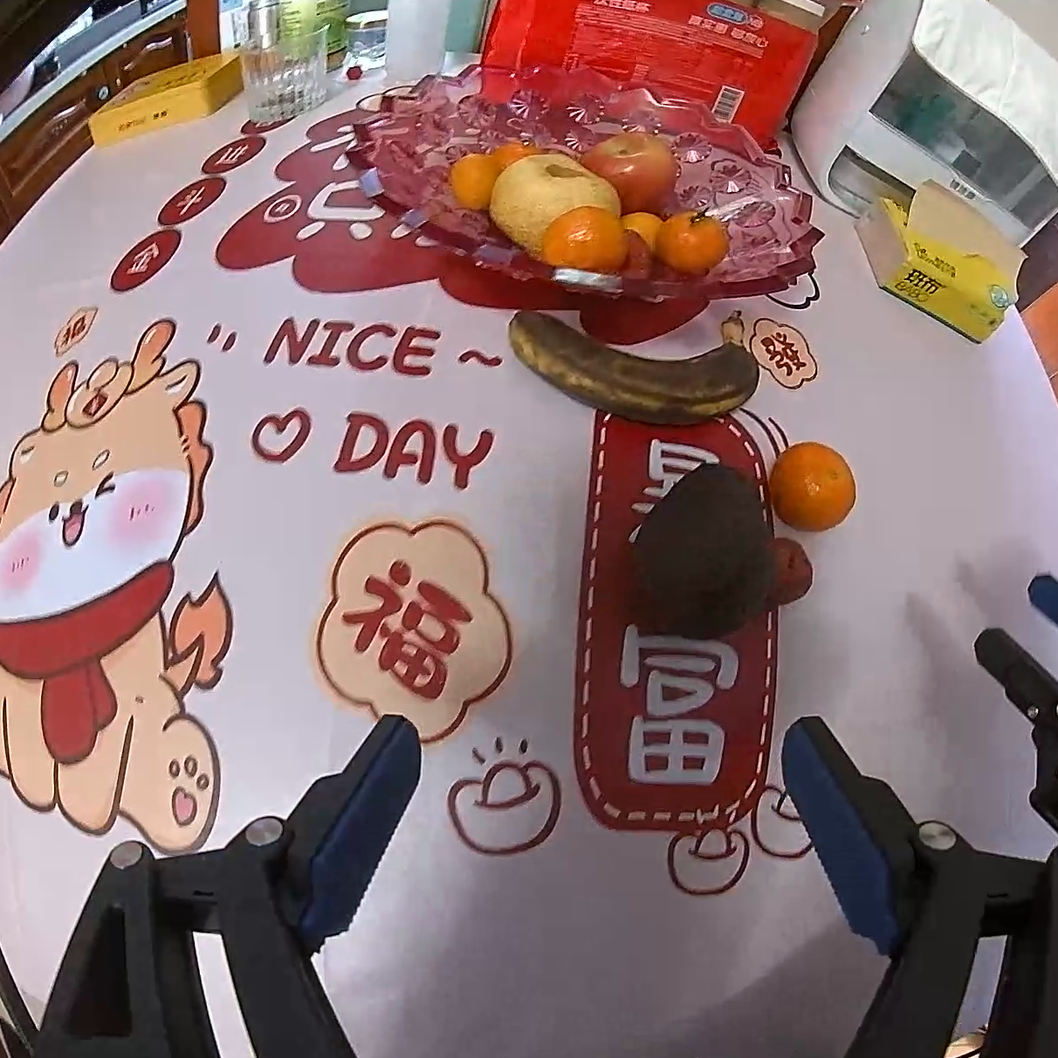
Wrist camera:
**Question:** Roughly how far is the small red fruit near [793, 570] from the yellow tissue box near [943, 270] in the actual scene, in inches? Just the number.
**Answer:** 13.3

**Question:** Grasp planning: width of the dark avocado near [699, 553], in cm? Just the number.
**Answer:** 5.7

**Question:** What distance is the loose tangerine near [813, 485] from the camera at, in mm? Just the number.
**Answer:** 236

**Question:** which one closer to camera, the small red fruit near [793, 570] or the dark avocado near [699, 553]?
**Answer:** dark avocado

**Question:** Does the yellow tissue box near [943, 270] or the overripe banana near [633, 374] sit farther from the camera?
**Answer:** yellow tissue box

